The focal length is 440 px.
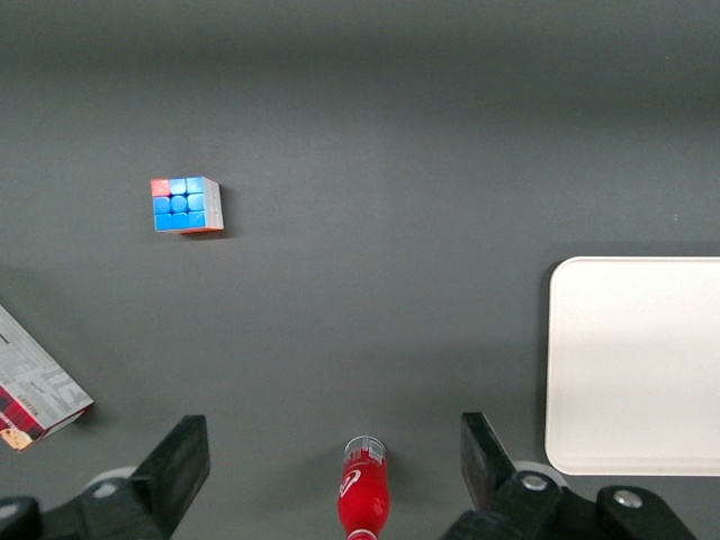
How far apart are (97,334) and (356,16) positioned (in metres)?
0.491

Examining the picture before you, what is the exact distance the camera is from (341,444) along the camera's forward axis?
0.538 meters

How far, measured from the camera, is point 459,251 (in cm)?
52.2

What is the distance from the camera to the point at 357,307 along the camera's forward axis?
0.527 m

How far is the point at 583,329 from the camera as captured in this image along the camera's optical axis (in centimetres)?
52.4

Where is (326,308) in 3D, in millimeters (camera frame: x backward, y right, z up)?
(-527, -44, -40)

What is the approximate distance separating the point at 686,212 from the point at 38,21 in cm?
79.4

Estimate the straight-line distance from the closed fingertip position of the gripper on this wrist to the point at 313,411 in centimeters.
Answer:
39.2

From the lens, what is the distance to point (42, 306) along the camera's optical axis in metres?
0.529

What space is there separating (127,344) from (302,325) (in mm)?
216

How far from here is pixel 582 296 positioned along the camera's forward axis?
52.2cm

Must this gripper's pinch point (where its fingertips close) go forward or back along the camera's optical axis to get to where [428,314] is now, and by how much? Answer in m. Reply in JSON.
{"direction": "forward", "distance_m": 0.363}

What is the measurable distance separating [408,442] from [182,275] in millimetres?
344

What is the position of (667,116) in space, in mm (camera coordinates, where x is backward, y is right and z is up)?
(-509, 357, 187)

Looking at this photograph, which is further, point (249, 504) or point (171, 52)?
point (249, 504)

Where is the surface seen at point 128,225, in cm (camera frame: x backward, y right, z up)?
(-52.2, -28.2, 6.1)

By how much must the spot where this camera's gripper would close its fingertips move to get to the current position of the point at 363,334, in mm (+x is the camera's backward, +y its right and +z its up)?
(-365, 13, -19)

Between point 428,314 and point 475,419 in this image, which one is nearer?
point 475,419

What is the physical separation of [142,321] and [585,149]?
0.570m

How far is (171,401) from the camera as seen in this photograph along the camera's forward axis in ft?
1.759

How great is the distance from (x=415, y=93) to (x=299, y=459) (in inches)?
18.27

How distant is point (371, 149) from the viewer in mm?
514

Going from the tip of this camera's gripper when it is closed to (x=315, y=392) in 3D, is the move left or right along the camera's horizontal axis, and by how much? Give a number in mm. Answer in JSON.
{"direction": "left", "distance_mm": 46}

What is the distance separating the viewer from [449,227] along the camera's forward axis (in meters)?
0.520
